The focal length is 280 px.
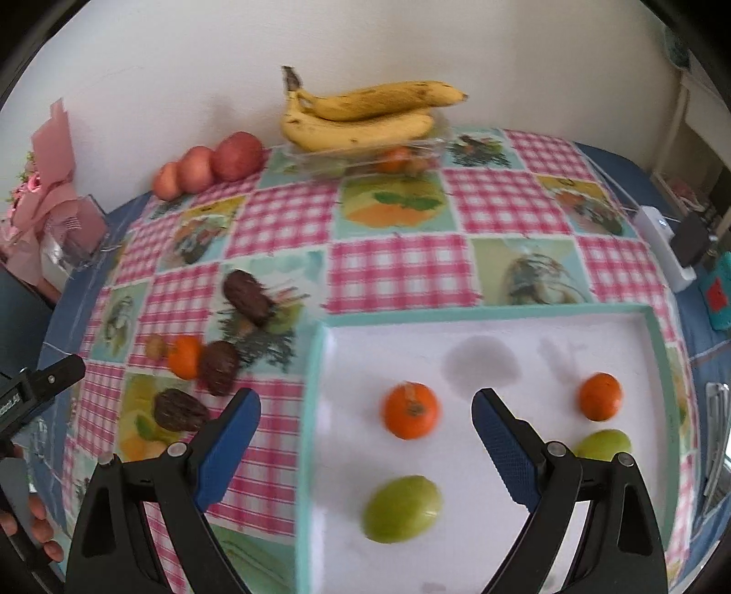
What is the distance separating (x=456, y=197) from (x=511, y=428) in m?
0.248

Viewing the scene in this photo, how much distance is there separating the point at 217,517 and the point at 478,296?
0.909 ft

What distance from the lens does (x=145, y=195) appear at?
0.435 m

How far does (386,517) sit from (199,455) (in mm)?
107

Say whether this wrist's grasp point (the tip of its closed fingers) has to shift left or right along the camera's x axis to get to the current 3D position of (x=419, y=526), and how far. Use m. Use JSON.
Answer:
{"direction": "right", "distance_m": 0.029}

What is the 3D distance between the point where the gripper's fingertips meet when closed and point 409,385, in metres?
0.042

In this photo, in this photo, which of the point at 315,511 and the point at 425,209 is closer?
the point at 315,511

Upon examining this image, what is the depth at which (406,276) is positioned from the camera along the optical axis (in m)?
0.229

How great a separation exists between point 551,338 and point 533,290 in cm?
4.4

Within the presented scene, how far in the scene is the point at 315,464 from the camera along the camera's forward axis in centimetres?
16.9

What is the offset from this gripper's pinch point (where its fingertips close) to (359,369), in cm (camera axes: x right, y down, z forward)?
(-0.4, 0.3, 6.9)

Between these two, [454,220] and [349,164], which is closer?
[454,220]

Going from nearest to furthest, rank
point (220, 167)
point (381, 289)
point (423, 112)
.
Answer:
point (381, 289) → point (423, 112) → point (220, 167)

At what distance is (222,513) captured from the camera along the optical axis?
6.23 inches

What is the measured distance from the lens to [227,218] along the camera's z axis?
0.307 metres

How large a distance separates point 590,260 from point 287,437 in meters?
0.311

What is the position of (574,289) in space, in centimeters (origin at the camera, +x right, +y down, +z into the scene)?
(18.7, -2.2, 19.8)

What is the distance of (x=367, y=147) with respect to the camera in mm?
250

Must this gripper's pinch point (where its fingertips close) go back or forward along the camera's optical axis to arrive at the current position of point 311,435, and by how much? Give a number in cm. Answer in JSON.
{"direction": "forward", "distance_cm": 3.4}

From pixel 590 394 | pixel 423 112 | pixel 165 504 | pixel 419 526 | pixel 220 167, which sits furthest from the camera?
pixel 220 167

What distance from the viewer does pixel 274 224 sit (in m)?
0.281

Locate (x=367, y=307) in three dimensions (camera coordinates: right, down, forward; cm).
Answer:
(0.3, -0.5, 22.4)

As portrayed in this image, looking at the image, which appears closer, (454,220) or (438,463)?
(438,463)

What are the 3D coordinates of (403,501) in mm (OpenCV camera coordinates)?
(21, 100, 125)

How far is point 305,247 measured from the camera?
10.12 inches

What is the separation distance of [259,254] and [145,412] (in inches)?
8.05

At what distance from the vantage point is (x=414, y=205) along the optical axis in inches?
10.34
